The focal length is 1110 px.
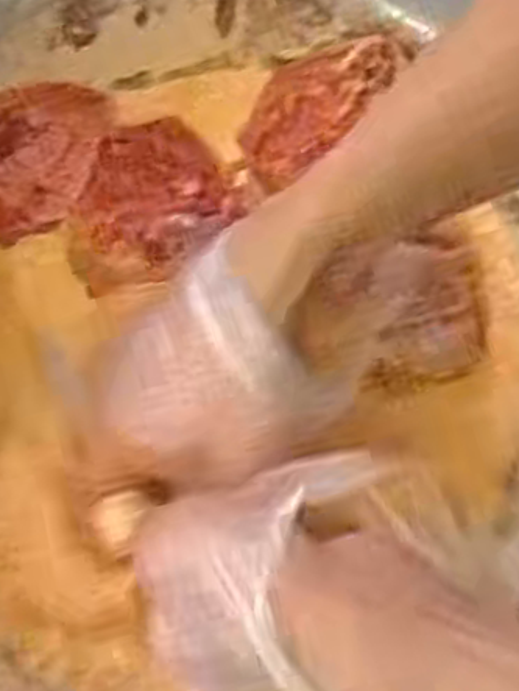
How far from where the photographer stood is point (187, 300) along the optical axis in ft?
1.363

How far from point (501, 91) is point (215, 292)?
4.86 inches

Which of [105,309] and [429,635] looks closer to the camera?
[429,635]

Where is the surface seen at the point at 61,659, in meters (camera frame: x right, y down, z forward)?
(-0.088, 0.137, 0.506)

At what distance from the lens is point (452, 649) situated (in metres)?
0.350

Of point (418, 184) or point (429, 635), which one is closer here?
point (429, 635)

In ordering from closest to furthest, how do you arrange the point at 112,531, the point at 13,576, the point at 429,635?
the point at 429,635
the point at 112,531
the point at 13,576

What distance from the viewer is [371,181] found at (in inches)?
15.53

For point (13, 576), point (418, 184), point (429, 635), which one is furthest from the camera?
point (13, 576)

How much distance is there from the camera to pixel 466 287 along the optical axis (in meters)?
0.516

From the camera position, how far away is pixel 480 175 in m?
0.395

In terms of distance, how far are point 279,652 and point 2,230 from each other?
0.281 metres

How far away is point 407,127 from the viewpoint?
0.387 metres

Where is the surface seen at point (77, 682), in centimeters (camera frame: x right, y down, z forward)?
(-8.0, 14.5, 50.2)

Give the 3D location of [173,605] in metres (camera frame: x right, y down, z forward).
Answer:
(-0.029, 0.087, 0.389)

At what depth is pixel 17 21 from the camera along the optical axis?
18.89 inches

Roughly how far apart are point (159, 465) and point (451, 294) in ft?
0.526

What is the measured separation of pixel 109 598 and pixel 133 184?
197 mm

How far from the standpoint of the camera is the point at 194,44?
1.755 ft

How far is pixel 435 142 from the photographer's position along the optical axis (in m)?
0.389

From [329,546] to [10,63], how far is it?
27.4cm

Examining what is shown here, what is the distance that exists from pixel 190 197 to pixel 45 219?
2.88 inches
